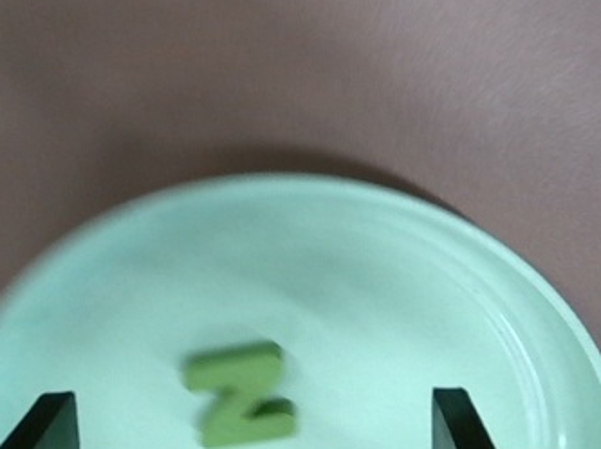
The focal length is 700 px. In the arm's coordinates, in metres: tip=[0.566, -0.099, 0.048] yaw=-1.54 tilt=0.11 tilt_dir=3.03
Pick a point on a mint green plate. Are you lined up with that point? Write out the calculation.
Mint green plate: pixel (390, 302)
Going straight down, the gripper lands at: (264, 320)
Gap right in the picture ≈ 0.037 m
Gap up in the picture ≈ 0.006 m
Picture right, in the arm's axes = (cos(yaw), sin(yaw)) = (cos(-1.54), sin(-1.54)) = (0.031, -1.000)
Picture up, in the arm's axes = (-sin(yaw), cos(yaw)) = (1.000, 0.031)
Move = gap right * picture right + gap up * picture up = 0.037 * (0.031, -1.000) + 0.006 * (1.000, 0.031) = (0.007, -0.037) m
New position = tip + move = (0.566, -0.099) + (0.007, -0.037) = (0.573, -0.136) m
Length of the move = sqrt(0.007^2 + (-0.037)^2) = 0.038 m
Lined up (within 0.02 m)? 0.038 >= 0.02, so no
